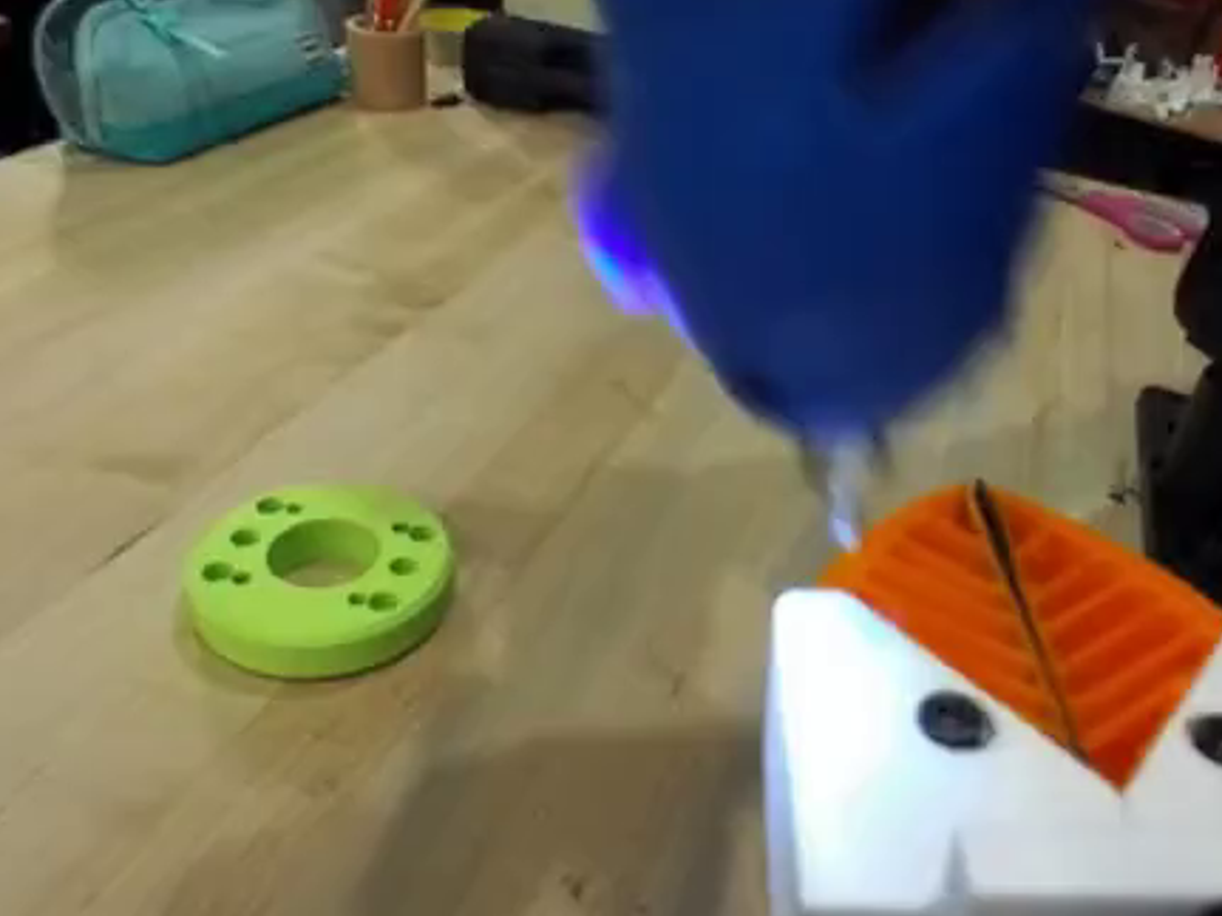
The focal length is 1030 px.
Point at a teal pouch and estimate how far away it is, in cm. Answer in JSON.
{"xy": [185, 58], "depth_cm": 66.9}
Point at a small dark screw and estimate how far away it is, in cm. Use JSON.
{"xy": [954, 721], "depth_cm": 11.4}
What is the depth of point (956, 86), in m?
0.090
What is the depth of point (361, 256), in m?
0.611
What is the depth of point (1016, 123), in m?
0.094
